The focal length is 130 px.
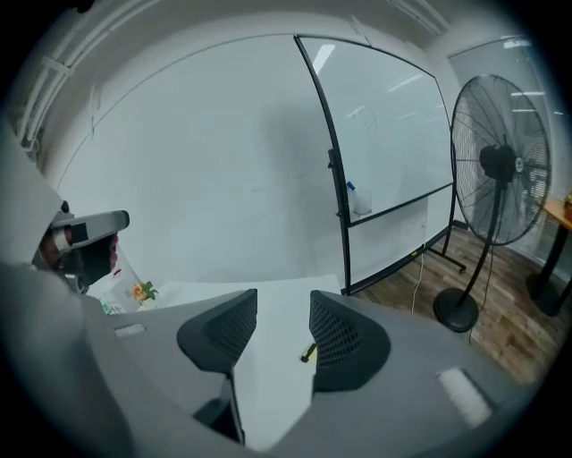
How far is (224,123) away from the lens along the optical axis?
591 mm

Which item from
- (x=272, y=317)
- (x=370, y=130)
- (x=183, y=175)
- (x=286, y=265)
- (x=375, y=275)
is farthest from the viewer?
(x=375, y=275)

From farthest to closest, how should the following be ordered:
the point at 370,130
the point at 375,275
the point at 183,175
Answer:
1. the point at 375,275
2. the point at 183,175
3. the point at 370,130

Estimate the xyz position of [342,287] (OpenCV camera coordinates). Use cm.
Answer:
(48.0, 51.2, 103.6)

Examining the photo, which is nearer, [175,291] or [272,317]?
[272,317]

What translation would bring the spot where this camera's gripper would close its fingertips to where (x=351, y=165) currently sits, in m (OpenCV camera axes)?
(0.259, -0.290, 0.355)

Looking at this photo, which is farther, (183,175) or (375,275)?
(375,275)

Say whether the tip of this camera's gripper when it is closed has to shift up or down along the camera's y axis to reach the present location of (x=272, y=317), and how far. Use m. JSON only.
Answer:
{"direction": "down", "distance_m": 0.192}

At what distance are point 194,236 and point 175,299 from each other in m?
0.393

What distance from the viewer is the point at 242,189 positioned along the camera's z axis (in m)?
0.716

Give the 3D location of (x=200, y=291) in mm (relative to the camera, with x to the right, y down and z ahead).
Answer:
(-372, 280, 501)

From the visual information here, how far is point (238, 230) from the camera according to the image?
780 mm

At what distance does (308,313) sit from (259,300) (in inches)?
6.58

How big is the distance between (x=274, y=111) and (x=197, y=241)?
89.2 cm

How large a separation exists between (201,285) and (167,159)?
73.1 centimetres

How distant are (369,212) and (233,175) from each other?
0.681 m

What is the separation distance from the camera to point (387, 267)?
1030mm

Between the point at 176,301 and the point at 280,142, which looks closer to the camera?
the point at 176,301

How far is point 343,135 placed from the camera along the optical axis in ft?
1.389

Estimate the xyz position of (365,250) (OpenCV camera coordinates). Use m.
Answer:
(0.606, 0.183, 0.940)

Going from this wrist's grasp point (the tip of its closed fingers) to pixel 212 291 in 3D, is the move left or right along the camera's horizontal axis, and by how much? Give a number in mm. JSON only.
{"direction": "left", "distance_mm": 298}

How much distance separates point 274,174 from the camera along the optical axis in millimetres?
716

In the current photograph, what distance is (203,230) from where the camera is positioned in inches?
29.42

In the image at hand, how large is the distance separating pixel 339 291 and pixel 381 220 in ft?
2.676

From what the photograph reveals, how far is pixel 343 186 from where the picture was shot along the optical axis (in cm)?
48.0

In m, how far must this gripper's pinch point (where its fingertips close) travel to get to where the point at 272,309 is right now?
0.309

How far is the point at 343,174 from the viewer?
46.8cm
